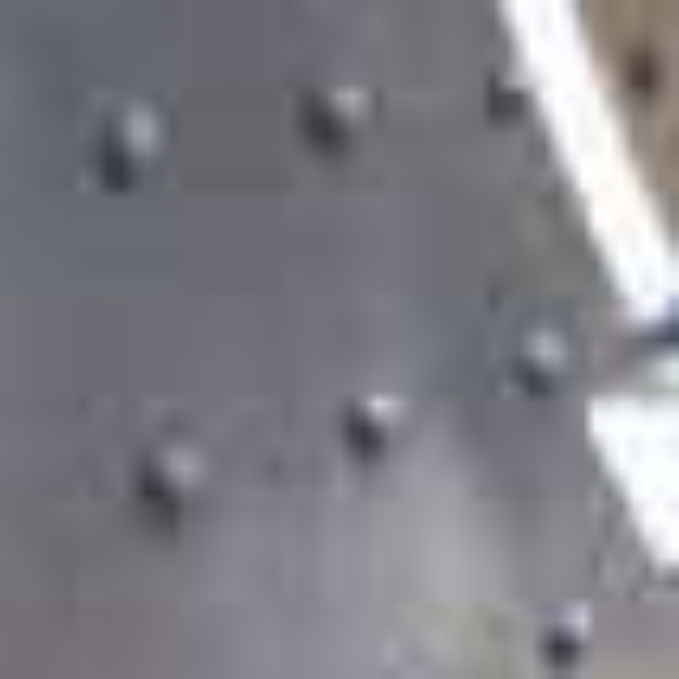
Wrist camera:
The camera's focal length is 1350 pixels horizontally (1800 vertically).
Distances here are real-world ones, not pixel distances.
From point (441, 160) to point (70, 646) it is 59 mm.
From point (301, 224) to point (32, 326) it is 31 mm.
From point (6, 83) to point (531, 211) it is 65 mm.
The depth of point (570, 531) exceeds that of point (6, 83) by 39 mm.
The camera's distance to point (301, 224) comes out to 140 mm.
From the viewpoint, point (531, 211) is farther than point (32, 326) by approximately 36 mm.
